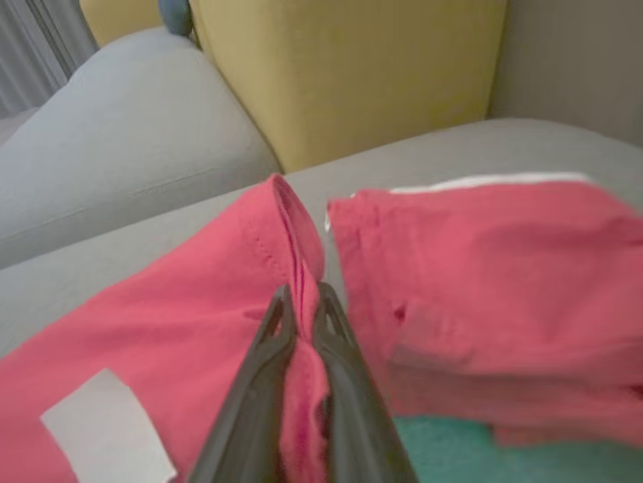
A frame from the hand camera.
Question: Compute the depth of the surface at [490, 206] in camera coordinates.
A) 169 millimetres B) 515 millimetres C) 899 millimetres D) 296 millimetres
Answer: A) 169 millimetres

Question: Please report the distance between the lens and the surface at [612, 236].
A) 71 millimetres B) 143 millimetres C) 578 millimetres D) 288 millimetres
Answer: B) 143 millimetres

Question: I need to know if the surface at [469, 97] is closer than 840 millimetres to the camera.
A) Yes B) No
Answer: A) Yes

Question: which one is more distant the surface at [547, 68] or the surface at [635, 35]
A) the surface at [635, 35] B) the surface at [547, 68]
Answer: B) the surface at [547, 68]

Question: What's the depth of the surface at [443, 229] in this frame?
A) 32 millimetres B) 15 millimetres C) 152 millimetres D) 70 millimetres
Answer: C) 152 millimetres

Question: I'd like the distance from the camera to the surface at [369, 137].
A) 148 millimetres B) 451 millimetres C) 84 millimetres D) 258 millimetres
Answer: B) 451 millimetres

